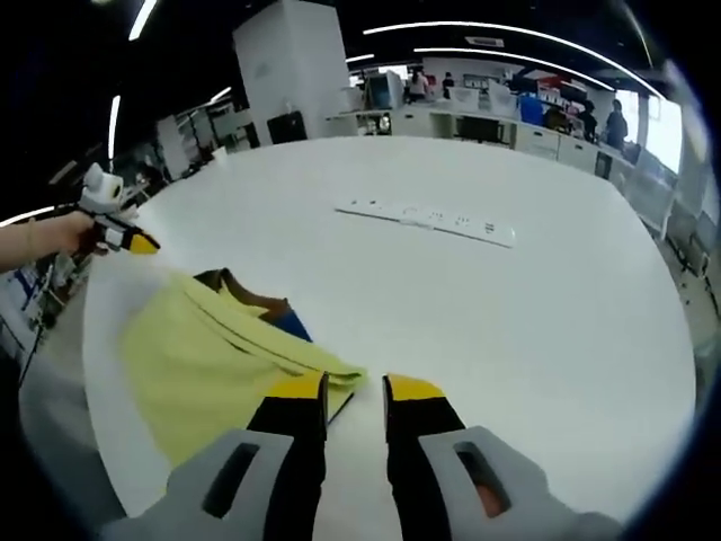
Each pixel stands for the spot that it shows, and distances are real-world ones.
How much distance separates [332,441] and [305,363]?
2.67 inches

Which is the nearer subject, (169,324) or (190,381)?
(190,381)

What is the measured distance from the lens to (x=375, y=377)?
183 millimetres

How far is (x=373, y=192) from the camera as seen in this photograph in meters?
0.443

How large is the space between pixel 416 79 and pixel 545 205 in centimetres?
420.8

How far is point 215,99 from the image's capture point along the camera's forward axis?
3.925 meters

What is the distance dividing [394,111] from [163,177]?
203.25 inches

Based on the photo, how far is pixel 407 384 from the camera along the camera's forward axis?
9.3 centimetres

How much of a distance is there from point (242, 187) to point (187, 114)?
20.063 ft

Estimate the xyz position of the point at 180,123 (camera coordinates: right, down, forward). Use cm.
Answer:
(-427.9, -361.9, 379.1)

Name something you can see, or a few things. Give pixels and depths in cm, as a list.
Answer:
- white power strip [428,218]: 34.6 cm

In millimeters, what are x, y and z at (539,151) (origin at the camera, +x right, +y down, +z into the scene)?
(1505, -986, 1345)

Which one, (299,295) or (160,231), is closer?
(299,295)

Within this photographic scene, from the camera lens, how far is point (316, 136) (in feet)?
8.113

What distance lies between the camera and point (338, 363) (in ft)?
0.587

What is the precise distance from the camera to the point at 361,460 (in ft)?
0.432

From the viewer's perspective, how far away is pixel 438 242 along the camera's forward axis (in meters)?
0.298

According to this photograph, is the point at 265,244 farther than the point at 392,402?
Yes
